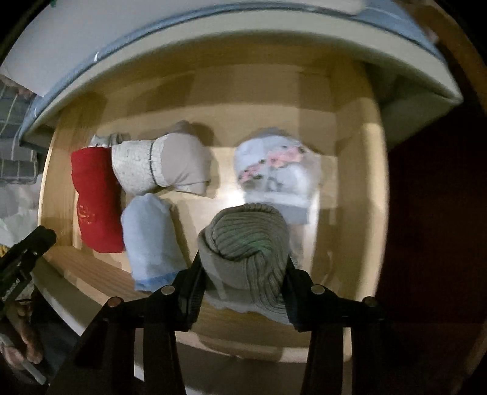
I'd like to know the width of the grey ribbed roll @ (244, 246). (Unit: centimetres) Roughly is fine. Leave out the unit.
4
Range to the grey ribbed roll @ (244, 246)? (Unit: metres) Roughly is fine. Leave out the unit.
0.09
